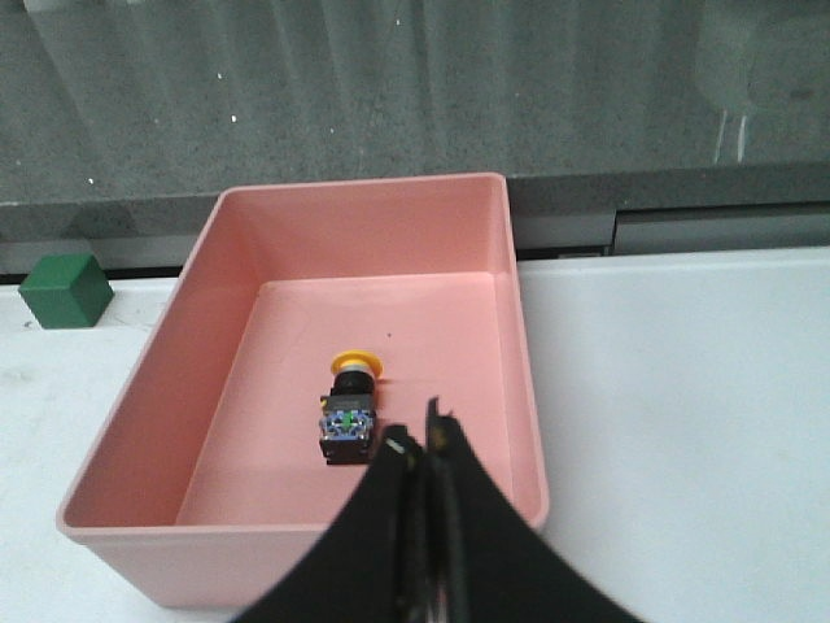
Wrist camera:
Q1. Does the pink bin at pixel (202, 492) lie on the left-hand or right-hand side of the gripper?
A1. left

Q2. Depth reading at the pink bin?
A2. 43.0 centimeters

